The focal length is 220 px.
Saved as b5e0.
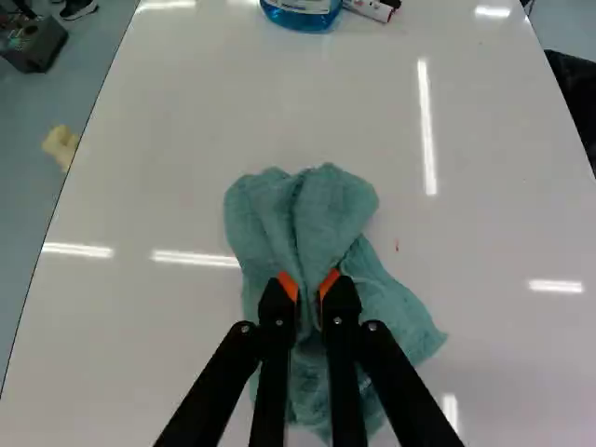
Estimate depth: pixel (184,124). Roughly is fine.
26 cm
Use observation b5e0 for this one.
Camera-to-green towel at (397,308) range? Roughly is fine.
20 cm
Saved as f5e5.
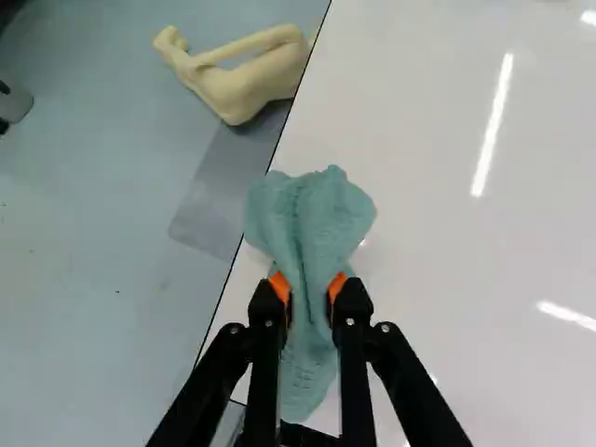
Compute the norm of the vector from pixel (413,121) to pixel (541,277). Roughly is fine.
28 cm
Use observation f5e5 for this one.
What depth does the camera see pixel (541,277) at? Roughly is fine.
29 cm
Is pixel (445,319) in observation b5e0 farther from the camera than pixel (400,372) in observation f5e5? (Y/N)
Y
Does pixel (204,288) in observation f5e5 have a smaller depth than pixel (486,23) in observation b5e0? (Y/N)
N
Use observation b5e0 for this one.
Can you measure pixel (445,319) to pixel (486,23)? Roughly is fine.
43 cm
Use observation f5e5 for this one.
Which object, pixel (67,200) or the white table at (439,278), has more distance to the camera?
pixel (67,200)
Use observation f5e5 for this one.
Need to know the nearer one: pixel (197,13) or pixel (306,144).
pixel (306,144)
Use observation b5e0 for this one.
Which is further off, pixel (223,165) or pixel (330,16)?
pixel (330,16)
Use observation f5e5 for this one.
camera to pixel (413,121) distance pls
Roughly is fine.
33 cm
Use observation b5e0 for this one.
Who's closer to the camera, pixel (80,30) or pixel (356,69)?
pixel (356,69)
